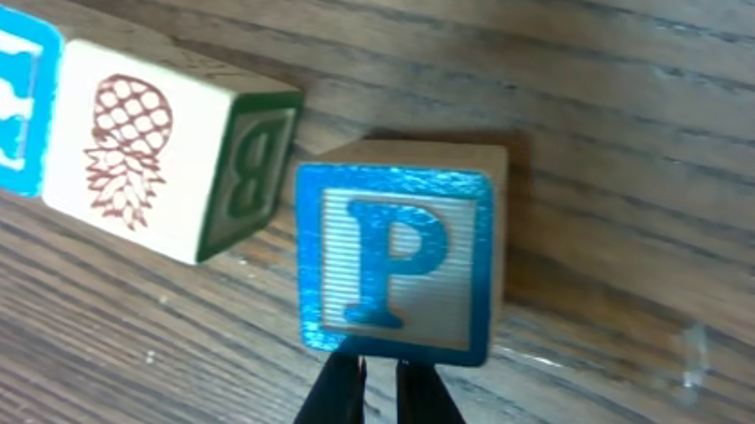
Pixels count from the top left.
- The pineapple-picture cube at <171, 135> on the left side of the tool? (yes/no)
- Yes.
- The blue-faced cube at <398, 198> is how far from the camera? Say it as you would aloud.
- Three inches.
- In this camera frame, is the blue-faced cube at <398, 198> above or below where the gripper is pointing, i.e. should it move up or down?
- Up.
